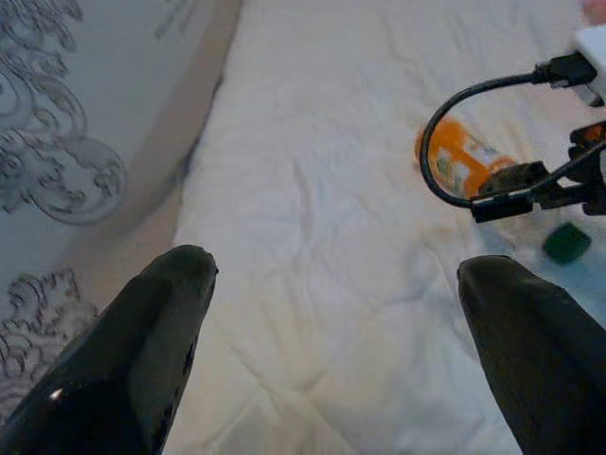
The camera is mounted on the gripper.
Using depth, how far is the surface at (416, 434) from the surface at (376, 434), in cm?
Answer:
2.9 cm
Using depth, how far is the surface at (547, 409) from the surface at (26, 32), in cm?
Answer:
43.5 cm
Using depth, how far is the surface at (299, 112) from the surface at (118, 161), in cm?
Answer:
25.8 cm
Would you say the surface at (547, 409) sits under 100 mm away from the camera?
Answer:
yes
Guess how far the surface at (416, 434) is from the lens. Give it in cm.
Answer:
28.3 cm
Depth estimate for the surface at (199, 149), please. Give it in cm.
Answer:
54.0 cm
